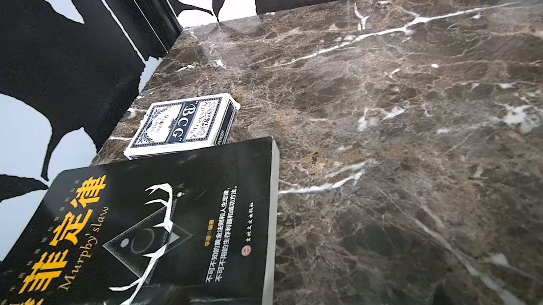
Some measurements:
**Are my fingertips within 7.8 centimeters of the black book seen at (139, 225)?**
No.

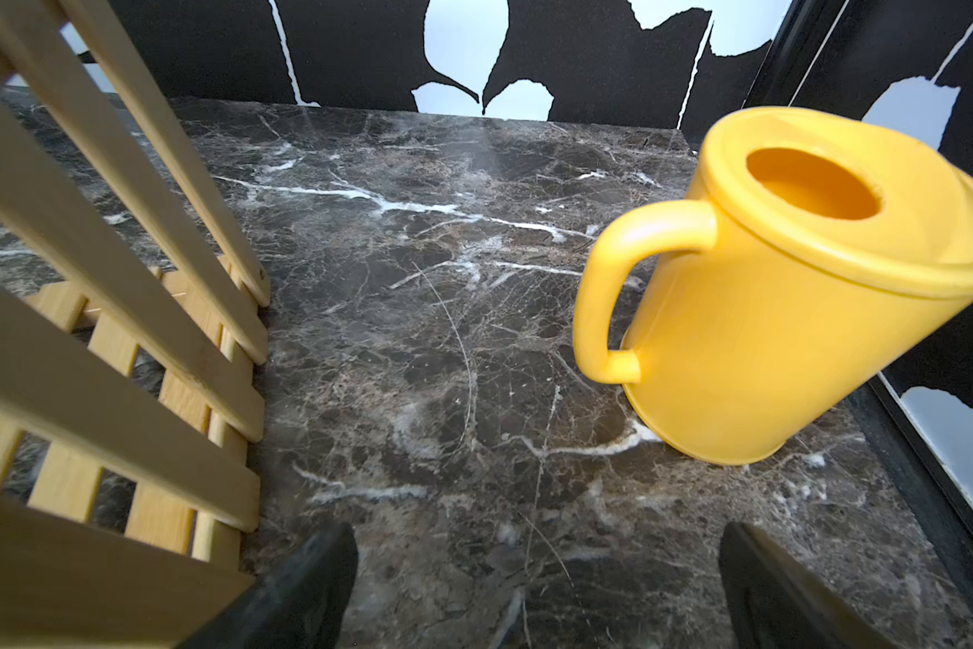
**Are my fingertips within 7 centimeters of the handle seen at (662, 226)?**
No.

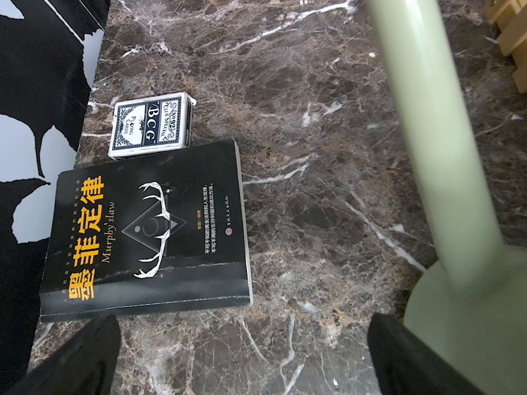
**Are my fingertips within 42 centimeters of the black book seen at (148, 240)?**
Yes.

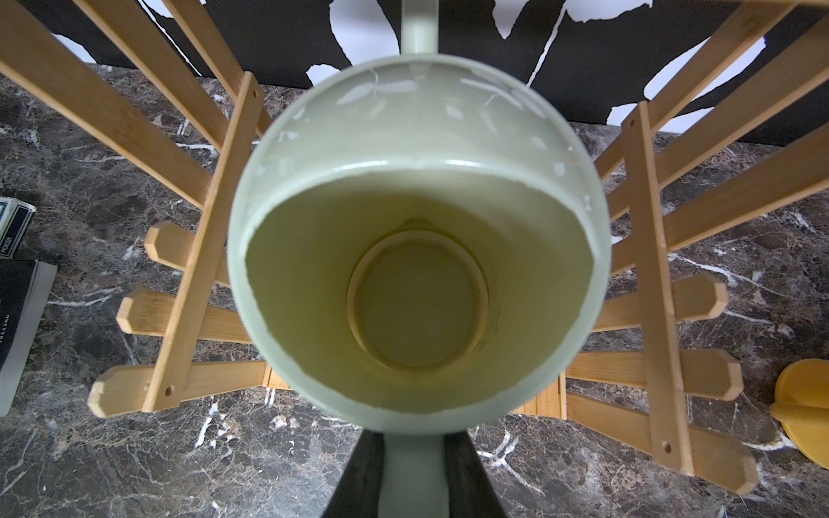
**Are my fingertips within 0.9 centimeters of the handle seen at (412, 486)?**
No.

